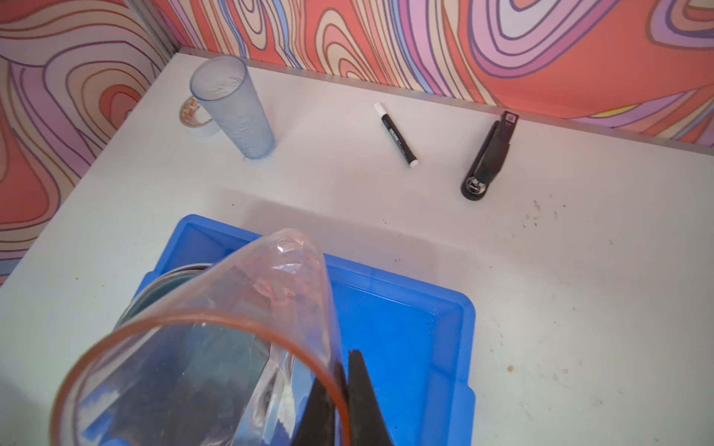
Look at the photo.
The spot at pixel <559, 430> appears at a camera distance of 28.6 cm.
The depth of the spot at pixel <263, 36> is 53.4 cm.
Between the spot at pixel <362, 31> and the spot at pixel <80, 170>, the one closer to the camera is the spot at pixel <362, 31>.
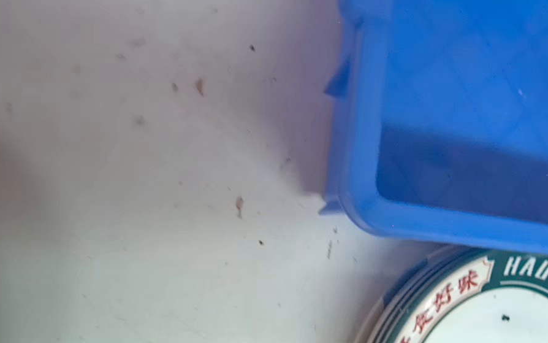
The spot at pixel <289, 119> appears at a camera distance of 24.8 cm.
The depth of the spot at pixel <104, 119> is 23.7 cm.
